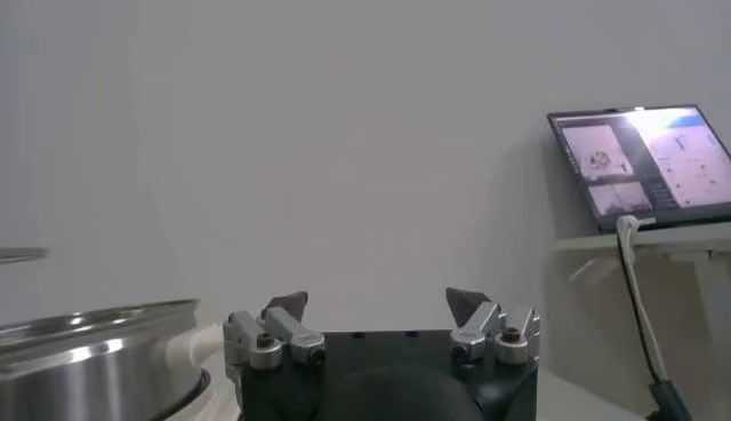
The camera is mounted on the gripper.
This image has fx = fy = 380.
Range to pixel (x=604, y=18)? Tell me briefly.
Answer: The camera's distance to pixel (x=604, y=18) comes out to 75 cm.
How far is pixel (x=343, y=256) from me, looking through this camera? Tell me briefly.
Answer: Pixel (x=343, y=256) appears at a camera distance of 65 cm.
Estimate the distance between the camera and pixel (x=105, y=293). Tell me briefly.
Answer: The z-distance from the camera to pixel (x=105, y=293) is 61 cm.
What's the distance to pixel (x=152, y=100) from the camera position? Tell me briefly.
Answer: Pixel (x=152, y=100) sits 64 cm from the camera.
How far into the scene is pixel (x=207, y=76), counting from the camera? Tell me briefly.
Answer: The depth of pixel (x=207, y=76) is 65 cm.
what is distance between pixel (x=604, y=18) and pixel (x=207, y=76)
Tell me briefly.
Answer: The 3D distance between pixel (x=604, y=18) and pixel (x=207, y=76) comes to 78 cm.
